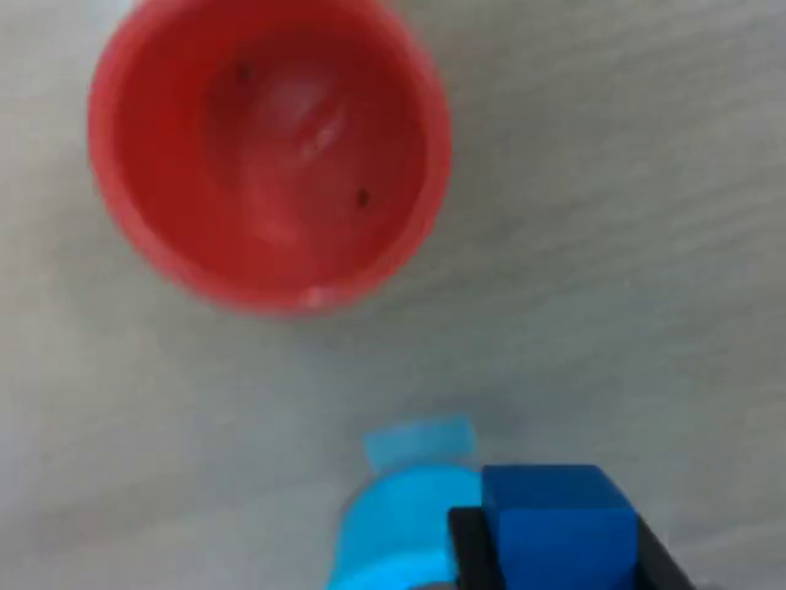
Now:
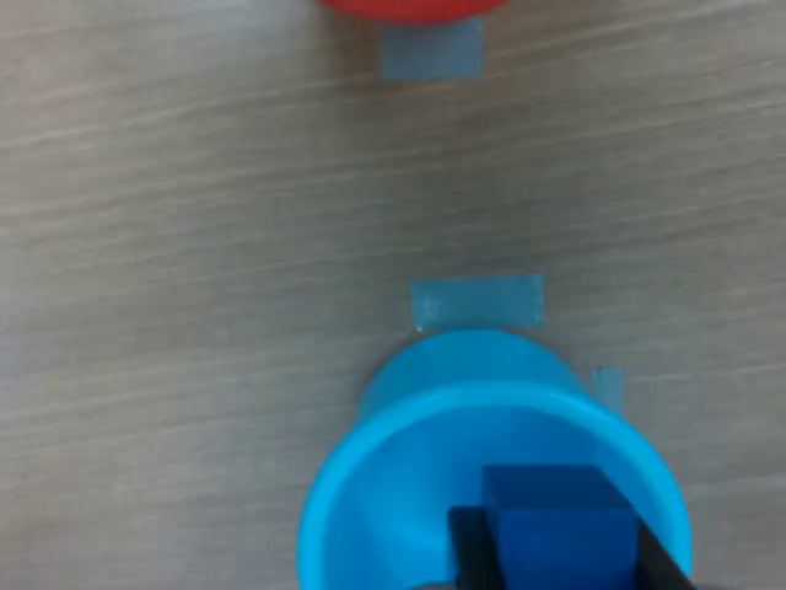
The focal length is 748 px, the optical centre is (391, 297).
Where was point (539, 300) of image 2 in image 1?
[471, 439]
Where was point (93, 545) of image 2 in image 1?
out of view
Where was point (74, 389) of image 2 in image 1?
[102, 566]
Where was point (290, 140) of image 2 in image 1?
[243, 347]
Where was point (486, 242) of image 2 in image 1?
[418, 401]
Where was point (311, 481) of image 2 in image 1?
out of view
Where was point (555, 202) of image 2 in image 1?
[468, 361]
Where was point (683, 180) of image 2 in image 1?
[568, 329]
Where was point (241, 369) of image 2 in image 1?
[235, 531]
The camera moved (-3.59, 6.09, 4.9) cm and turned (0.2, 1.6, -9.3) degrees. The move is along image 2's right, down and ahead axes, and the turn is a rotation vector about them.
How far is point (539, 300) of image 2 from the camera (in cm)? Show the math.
Match in image 1: (471, 439)
Lens distortion: small
Corrected for the turn = (471, 439) rotated by (-0.2, -1.6, 9.3) degrees = (426, 451)
Parallax in y = 451 - 300 = 151 px
Pixels from centre = 451 - 297 = 154 px
Depth = (focal length * move down - pixels from centre * move ahead) / parallax = (748 * 6.09 - 154 * 4.9) / 151 = (4555.32 - 754.6) / 151 = 3800.72 / 151 = 25.2 cm
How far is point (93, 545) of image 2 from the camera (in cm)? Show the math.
Match in image 1: out of view, so can't triangulate
Depth ~ 28.3 cm
